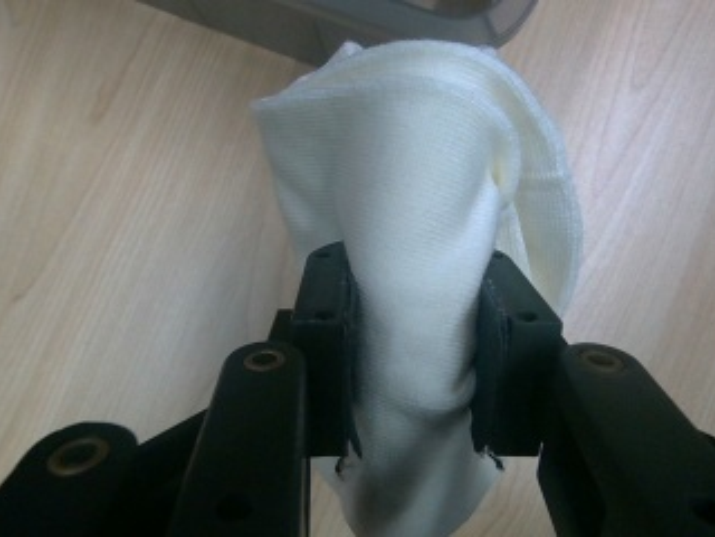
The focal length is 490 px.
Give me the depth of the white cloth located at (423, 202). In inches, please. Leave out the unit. 3.4
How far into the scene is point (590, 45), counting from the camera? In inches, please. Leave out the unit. 8.4
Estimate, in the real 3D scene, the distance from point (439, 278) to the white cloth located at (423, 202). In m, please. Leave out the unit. 0.014
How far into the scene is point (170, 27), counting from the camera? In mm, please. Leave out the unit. 227
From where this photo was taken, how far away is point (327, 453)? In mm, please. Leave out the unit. 84
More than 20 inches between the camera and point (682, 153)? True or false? false
